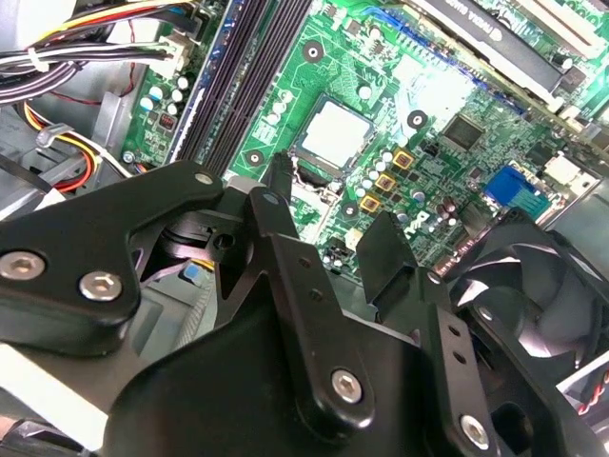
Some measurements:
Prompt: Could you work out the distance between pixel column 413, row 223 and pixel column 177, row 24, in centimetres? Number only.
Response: 19.3

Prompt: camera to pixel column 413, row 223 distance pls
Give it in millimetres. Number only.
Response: 273

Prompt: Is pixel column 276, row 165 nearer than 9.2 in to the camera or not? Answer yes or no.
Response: Yes

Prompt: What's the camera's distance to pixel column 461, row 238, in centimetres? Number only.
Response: 27.2

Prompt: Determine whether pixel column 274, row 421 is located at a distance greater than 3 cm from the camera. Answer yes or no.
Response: Yes

